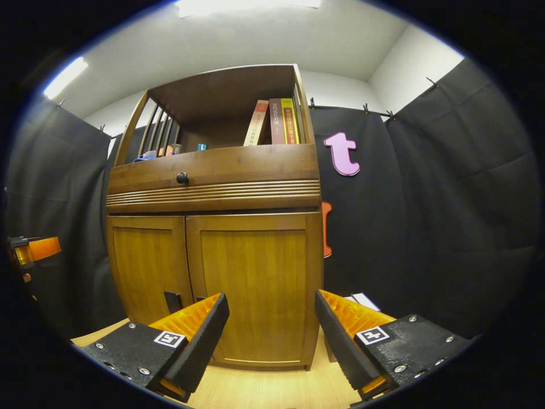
**Question:** What's the z-distance of the point at (350, 218) from the camera? Reply in plain English.
**Answer:** I'd say 876 mm.

**Question:** From where this photo was taken, how far away is the point at (185, 126)? Reply in plain English.
**Answer:** It's about 803 mm away.

**Question:** How far off is the point at (236, 250) from whoever took this picture? Reply in plain English.
**Answer:** 340 mm.

**Question:** Please report the distance between the lens and the point at (386, 229). Reply in plain English.
**Answer:** The point at (386, 229) sits about 847 mm away.

**Question:** How far does the point at (411, 211) lie from the point of view of this shot? Reply in plain English.
**Answer:** 821 mm or so.

**Question:** Please tell me the depth of the point at (139, 132) as seen from the camera. Reply in plain English.
**Answer:** The point at (139, 132) sits about 930 mm away.

**Question:** What's the spatial distance between the point at (411, 211) and the point at (236, 250)? Reply in plain English.
**Answer:** That's roughly 997 mm.

